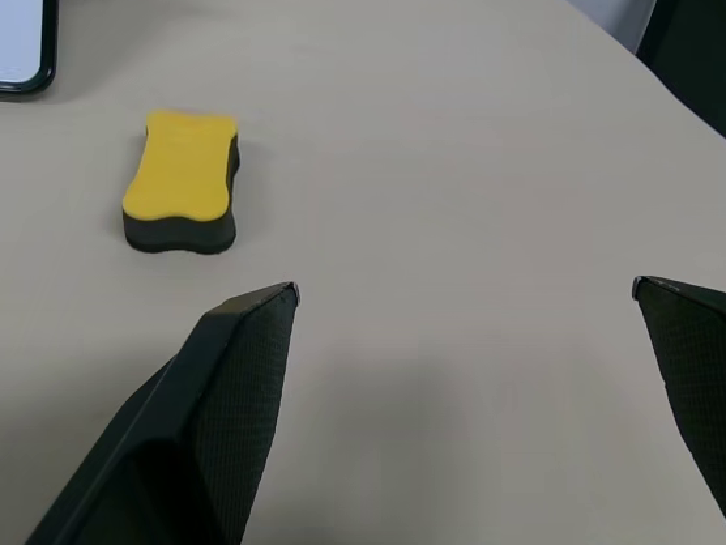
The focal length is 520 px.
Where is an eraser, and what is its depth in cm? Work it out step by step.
Location: (180, 179)
Endpoints: (132, 180), (232, 185)
Apparent size = sqrt((232 - 132)**2 + (185 - 180)**2) = 100 px
Real size ~ 3.4 cm
Depth = focal length * real size / apparent size = 520 * 3.4 / 100 = 17.7 cm
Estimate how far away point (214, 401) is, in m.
0.065
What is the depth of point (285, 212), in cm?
20.3
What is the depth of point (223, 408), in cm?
6.7
